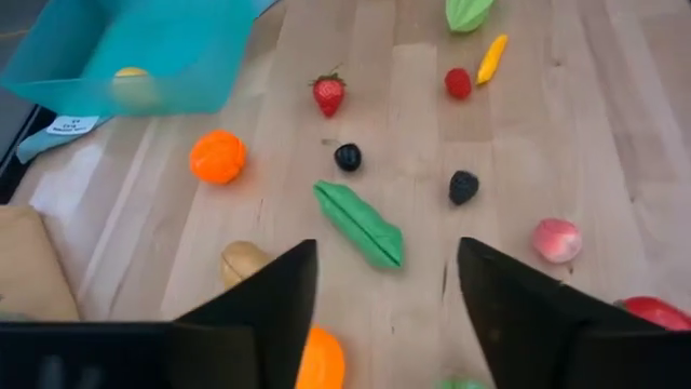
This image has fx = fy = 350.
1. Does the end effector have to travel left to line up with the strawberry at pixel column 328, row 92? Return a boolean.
True
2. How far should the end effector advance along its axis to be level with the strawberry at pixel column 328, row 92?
25.0 centimetres
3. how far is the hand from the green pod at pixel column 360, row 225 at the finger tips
15.4 centimetres
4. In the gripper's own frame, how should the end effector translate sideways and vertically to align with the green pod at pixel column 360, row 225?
Left by 0.2 centimetres, down by 5.4 centimetres
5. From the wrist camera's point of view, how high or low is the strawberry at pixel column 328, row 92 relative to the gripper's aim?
Up by 3.6 centimetres
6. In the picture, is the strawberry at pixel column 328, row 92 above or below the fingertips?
Above
